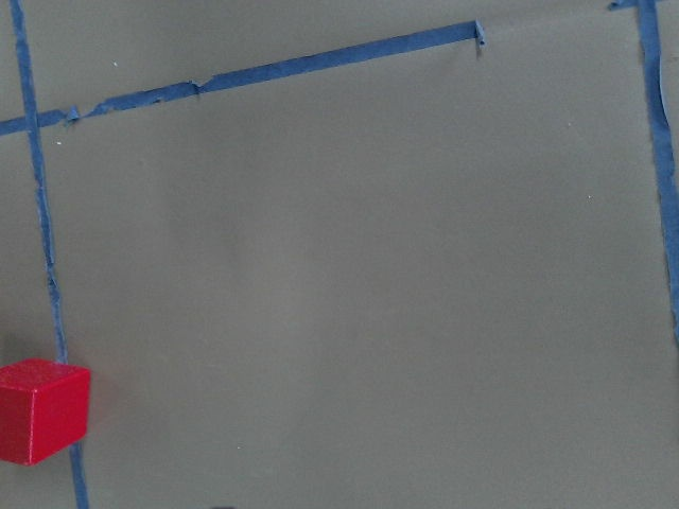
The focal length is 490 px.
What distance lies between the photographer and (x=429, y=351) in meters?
0.30

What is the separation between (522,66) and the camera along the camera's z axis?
28.5cm

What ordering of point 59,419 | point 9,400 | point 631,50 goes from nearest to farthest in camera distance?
1. point 631,50
2. point 9,400
3. point 59,419

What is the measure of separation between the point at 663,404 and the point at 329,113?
10.18 inches

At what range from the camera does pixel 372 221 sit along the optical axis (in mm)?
304

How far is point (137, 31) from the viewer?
32.9 centimetres

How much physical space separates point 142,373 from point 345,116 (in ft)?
0.72

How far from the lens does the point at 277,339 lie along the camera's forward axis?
319mm

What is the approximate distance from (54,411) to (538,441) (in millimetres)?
300

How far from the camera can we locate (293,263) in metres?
0.32

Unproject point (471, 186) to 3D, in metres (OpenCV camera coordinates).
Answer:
(0.078, -0.040, 0.292)

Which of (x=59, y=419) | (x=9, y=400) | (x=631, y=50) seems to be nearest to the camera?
(x=631, y=50)

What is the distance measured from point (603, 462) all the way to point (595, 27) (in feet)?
0.82

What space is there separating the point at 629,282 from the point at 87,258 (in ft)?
1.14

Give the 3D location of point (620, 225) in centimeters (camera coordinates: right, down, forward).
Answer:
(15.8, -1.6, 27.8)

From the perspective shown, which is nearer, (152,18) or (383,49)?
(383,49)

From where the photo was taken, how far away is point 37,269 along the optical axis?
34.9 centimetres

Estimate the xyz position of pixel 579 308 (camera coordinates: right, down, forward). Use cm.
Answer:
(13.8, 3.2, 28.3)

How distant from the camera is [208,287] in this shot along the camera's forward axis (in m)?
0.33

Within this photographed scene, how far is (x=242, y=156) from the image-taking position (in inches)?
12.54

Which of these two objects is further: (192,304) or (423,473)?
(192,304)

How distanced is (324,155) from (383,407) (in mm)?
163

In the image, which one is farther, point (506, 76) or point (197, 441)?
point (197, 441)
